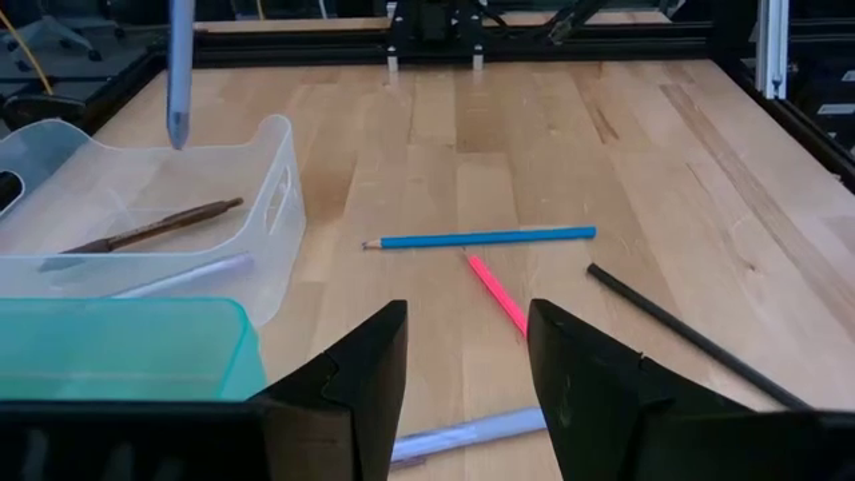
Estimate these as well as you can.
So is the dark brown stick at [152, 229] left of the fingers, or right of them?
left
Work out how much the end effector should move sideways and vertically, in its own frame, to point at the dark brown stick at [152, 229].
left: 22.5 cm; down: 4.6 cm
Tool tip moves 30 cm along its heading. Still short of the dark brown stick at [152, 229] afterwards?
no
